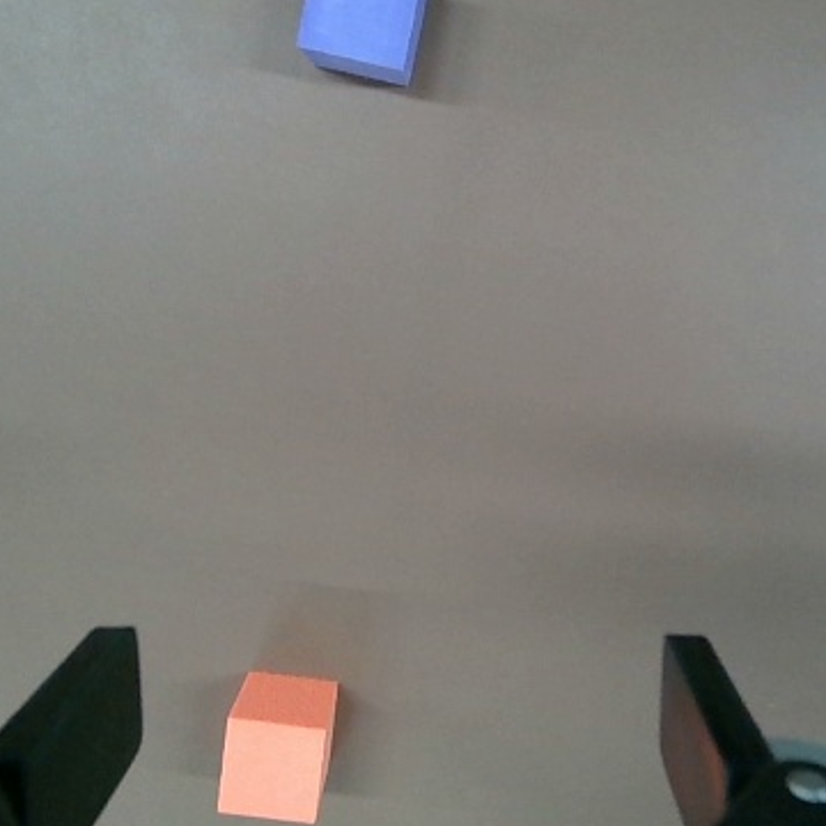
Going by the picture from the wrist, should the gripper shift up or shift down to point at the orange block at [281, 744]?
down
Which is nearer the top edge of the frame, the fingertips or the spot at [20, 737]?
the fingertips
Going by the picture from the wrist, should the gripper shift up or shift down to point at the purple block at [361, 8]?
up
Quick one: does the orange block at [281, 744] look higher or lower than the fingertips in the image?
lower
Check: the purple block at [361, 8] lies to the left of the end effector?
yes
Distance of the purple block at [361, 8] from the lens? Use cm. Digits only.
47.8
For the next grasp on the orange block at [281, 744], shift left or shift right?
left
